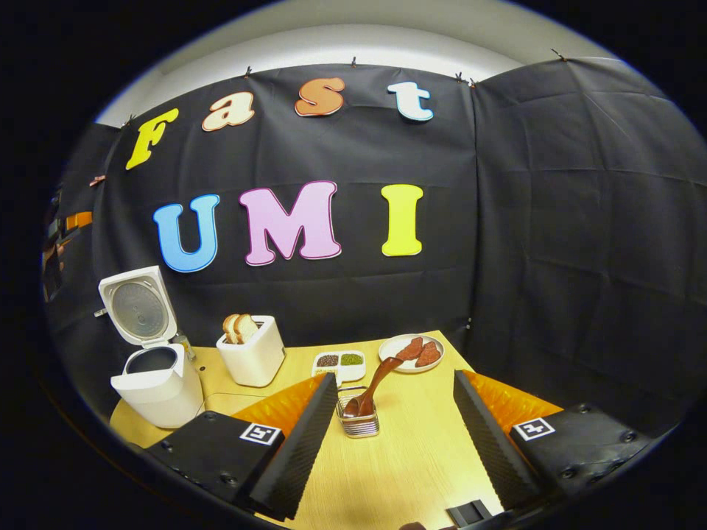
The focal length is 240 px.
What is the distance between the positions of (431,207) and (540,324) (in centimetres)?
67.6

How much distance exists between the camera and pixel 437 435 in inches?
13.31

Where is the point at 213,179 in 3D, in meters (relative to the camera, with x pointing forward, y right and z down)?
(0.768, -0.579, -0.384)

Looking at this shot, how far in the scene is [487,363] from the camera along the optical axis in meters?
0.88

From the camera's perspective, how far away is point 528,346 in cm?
68.1

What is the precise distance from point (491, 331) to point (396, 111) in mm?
1171

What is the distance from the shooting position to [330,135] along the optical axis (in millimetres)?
784

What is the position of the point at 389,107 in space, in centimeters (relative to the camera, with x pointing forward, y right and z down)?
(78.2, 11.9, -76.2)

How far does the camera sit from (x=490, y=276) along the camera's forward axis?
34.80 inches

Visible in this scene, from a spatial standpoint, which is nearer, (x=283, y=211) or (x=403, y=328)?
(x=283, y=211)

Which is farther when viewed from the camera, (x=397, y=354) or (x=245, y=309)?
(x=245, y=309)

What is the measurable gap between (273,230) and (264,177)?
0.767ft

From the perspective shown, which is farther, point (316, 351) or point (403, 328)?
point (403, 328)

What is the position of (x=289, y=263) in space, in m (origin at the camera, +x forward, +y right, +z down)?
(0.851, -0.239, -0.008)

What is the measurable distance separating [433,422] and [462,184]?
3.174 ft

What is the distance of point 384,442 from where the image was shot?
0.34 metres

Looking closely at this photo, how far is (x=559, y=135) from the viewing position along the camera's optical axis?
1.505 ft

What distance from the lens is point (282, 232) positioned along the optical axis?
2.721 ft

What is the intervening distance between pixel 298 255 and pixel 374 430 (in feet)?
2.23

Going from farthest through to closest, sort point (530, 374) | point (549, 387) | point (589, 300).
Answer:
point (530, 374) → point (549, 387) → point (589, 300)

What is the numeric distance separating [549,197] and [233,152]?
1.20 m

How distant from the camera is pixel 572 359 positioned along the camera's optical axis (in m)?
0.48

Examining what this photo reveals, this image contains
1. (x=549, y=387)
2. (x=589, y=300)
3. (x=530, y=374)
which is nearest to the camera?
(x=589, y=300)
